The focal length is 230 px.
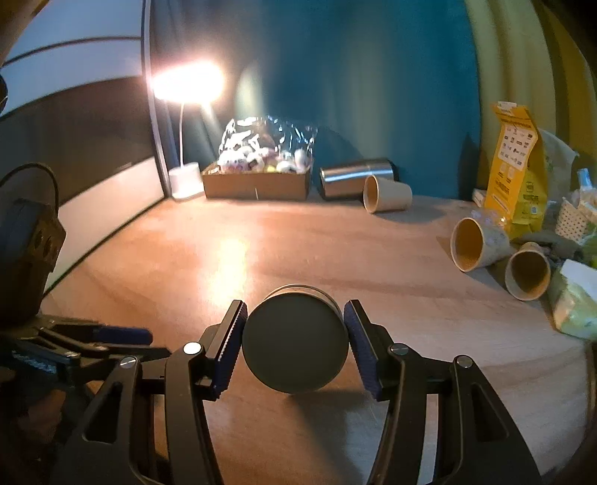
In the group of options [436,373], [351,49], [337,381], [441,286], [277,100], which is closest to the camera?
[436,373]

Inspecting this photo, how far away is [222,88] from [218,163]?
8.40 inches

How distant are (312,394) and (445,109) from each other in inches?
23.86

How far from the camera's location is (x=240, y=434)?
13.1 centimetres

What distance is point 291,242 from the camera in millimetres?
358

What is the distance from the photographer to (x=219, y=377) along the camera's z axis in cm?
7.2

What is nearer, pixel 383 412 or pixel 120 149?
pixel 383 412

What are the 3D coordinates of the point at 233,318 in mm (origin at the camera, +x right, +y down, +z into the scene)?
(-30, 35, 102)

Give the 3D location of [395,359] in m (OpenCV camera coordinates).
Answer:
(0.036, 0.042, 0.071)

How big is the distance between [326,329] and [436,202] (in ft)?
1.664

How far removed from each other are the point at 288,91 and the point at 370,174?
28.2cm

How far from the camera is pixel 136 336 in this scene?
164mm

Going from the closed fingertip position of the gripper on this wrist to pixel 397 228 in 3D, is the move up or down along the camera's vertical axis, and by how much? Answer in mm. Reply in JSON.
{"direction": "up", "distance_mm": 63}

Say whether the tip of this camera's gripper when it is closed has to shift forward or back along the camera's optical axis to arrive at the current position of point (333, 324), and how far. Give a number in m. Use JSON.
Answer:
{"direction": "back", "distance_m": 0.025}

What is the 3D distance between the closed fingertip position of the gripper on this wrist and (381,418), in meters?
0.123

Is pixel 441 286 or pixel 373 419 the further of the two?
pixel 441 286

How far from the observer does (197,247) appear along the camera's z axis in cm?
36.0

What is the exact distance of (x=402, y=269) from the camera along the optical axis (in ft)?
0.935

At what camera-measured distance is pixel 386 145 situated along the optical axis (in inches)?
19.38

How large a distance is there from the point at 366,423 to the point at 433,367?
0.113 meters

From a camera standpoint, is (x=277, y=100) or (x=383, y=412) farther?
(x=277, y=100)

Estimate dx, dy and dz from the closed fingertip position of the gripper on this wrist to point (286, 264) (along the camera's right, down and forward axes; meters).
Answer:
(-0.014, -0.008, 0.184)

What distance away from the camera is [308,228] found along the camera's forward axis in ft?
1.290

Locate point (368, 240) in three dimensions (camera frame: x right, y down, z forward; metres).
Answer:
(0.113, -0.004, 0.350)

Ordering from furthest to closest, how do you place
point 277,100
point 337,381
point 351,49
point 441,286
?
point 277,100, point 351,49, point 441,286, point 337,381

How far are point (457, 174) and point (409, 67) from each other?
0.289 metres

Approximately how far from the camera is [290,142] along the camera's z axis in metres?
0.511
